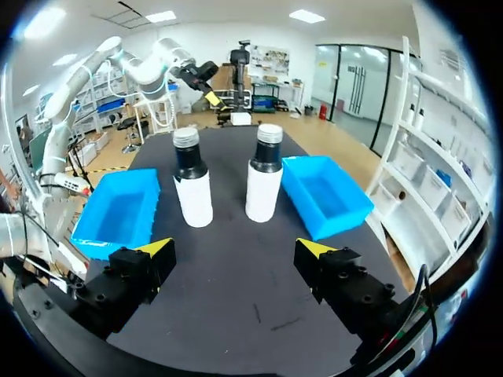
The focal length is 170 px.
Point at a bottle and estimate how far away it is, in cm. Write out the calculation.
Pixel: (264, 166)
Edges: (248, 172), (281, 175)
Span in pixels = √((281 − 248)² + (175 − 172)²) = 33 px
True span ≈ 5.9 cm
Distance from the camera = focal length × true span ÷ span in pixels = 170 × 5.9 ÷ 33 = 30.4 cm
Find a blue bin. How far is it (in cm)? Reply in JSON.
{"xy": [331, 203], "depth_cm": 40.1}
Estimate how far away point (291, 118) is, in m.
3.566
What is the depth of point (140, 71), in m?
0.390
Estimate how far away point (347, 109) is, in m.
3.197
